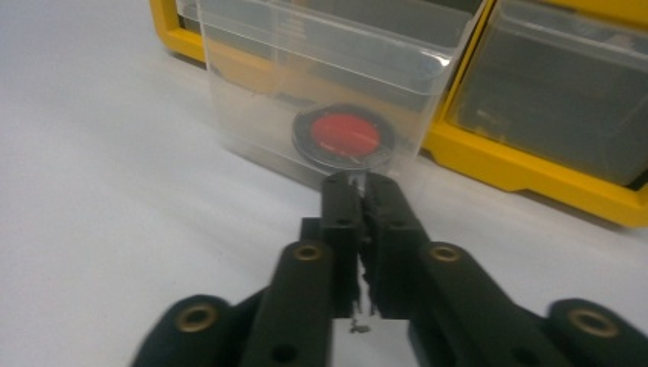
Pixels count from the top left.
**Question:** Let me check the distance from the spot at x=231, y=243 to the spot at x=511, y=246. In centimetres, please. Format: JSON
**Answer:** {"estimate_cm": 15.5}

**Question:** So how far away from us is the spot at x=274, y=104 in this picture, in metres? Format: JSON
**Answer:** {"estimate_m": 0.164}

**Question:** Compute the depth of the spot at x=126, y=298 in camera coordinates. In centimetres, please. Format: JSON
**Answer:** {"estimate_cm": 14.3}

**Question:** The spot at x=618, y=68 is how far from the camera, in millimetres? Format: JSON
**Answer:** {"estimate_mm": 161}

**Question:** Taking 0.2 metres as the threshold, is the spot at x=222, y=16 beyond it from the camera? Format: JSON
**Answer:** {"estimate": false}

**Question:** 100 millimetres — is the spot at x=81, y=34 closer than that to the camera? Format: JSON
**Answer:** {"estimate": false}

